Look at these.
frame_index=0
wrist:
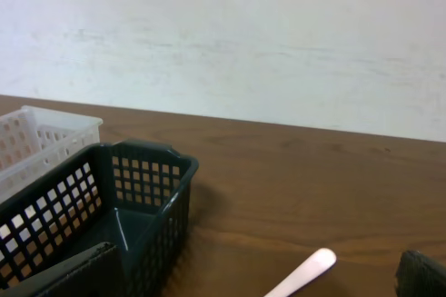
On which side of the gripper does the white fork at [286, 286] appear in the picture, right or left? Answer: right
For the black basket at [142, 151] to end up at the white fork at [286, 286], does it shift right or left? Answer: right
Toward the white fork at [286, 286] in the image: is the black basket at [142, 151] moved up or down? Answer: down
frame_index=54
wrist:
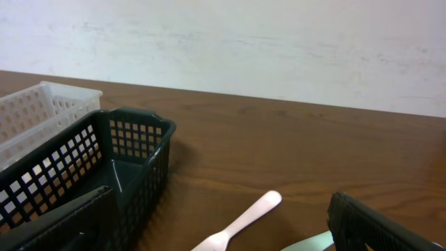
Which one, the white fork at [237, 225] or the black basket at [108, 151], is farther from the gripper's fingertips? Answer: the black basket
